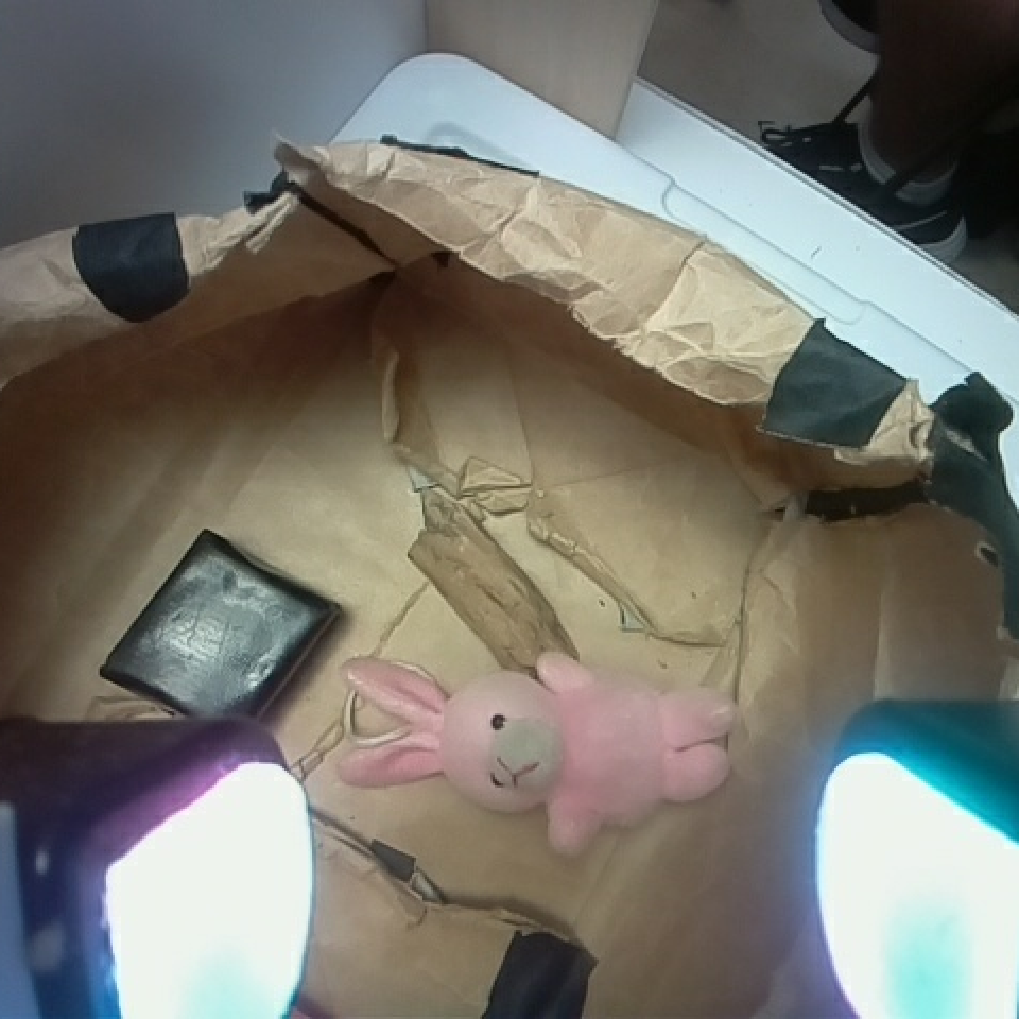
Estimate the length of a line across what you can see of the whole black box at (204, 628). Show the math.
Real size ≈ 4.4 cm
Opposite edges: (155, 592), (286, 689)
Apparent size = √((286 − 155)² + (689 − 592)²) = 163 px
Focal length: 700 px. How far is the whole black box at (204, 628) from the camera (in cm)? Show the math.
Depth = focal length × real size / apparent size = 700 × 4.4 / 163 = 18.9 cm
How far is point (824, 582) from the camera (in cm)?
20.1
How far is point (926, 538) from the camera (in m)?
0.156
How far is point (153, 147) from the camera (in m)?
0.179
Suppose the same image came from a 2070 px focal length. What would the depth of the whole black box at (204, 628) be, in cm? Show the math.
Depth = focal length × real size / apparent size = 2070 × 4.4 / 163 = 55.9 cm
